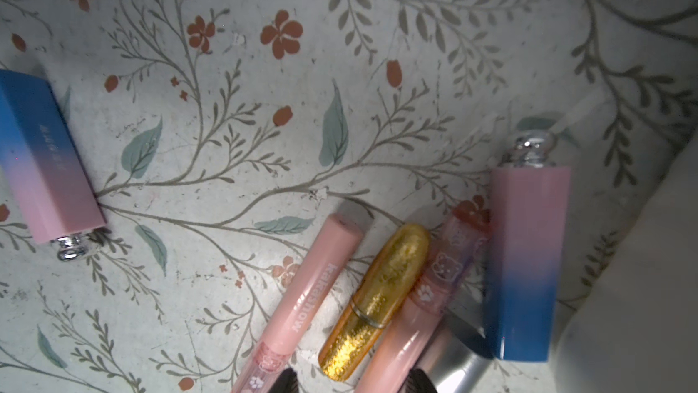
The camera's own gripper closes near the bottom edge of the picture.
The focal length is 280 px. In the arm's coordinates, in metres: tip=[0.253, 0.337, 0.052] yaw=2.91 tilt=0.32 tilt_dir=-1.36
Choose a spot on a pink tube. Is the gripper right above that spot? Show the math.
Pink tube: pixel (310, 292)
Where the gripper would land: (367, 339)
Error right in the image ≈ -0.025 m
Error up in the image ≈ 0.018 m
Image right, in the arm's axes = (cos(yaw), sin(yaw)) = (cos(2.91), sin(2.91)) = (-0.973, 0.230)
Image up, in the arm's axes = (-sin(yaw), cos(yaw)) = (-0.230, -0.973)
Move = error right * image right + error up * image up = -0.025 * (-0.973, 0.230) + 0.018 * (-0.230, -0.973) = (0.020, -0.023) m
Goal = tip + move = (0.253, 0.337) + (0.020, -0.023) = (0.273, 0.314) m
Length of the move = sqrt(0.020^2 + (-0.023)^2) = 0.030 m
Lined up (within 0.02 m)? 0.030 >= 0.02, so no
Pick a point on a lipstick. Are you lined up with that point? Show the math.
Lipstick: pixel (375, 301)
Where the gripper would land: (367, 339)
Error right in the image ≈ 0.003 m
Error up in the image ≈ 0.016 m
Image right, in the arm's axes = (cos(yaw), sin(yaw)) = (cos(2.91), sin(2.91)) = (-0.973, 0.230)
Image up, in the arm's axes = (-sin(yaw), cos(yaw)) = (-0.230, -0.973)
Move = error right * image right + error up * image up = 0.003 * (-0.973, 0.230) + 0.016 * (-0.230, -0.973) = (-0.007, -0.015) m
Goal = tip + move = (0.253, 0.337) + (-0.007, -0.015) = (0.246, 0.322) m
Length of the move = sqrt((-0.007)^2 + (-0.015)^2) = 0.017 m
Lined up (within 0.02 m)? 0.017 < 0.02, so yes
